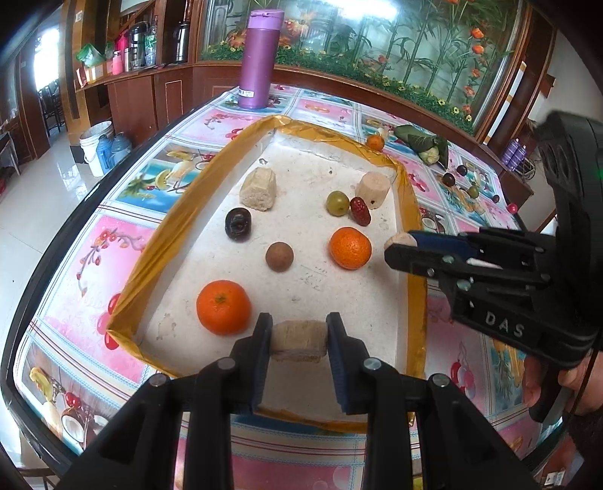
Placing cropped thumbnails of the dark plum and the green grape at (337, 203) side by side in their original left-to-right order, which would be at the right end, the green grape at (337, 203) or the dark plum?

the green grape

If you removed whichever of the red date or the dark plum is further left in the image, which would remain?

the red date

